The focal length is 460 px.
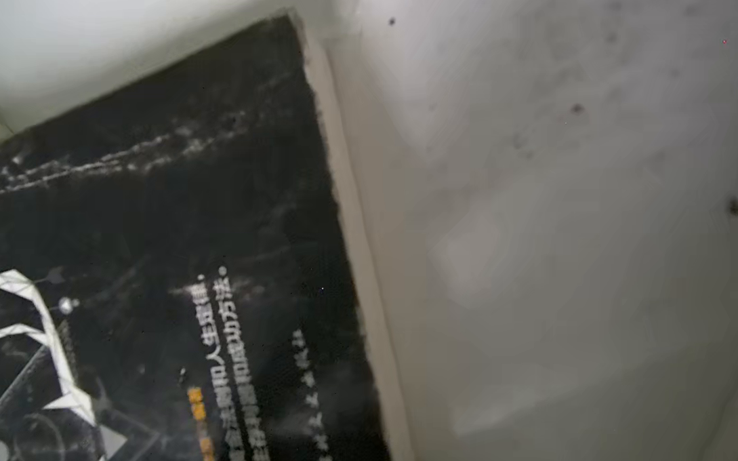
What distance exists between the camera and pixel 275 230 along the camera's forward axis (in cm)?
8.4

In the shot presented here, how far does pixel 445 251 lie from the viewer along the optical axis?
89 millimetres

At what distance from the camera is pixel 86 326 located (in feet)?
0.317

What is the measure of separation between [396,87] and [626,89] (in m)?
0.037

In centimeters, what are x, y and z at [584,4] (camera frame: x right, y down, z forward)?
(3.1, -3.1, 7.4)

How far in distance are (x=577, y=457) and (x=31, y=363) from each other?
120 millimetres

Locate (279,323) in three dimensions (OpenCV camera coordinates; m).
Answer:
(-0.017, 0.017, 0.086)

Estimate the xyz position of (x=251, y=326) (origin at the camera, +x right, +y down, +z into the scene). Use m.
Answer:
(-0.024, 0.018, 0.087)

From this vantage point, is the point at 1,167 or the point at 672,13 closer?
the point at 672,13

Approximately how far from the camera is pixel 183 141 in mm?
88

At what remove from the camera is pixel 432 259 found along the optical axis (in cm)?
9.1

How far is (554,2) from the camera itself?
0.076 metres

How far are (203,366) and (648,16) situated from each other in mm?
93

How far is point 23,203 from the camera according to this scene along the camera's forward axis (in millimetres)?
98

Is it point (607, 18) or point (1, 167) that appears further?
point (1, 167)

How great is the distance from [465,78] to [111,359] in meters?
0.092

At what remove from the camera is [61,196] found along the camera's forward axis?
0.095 metres

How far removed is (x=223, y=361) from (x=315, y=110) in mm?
49

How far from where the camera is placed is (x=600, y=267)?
77mm

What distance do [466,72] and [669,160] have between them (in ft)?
0.106
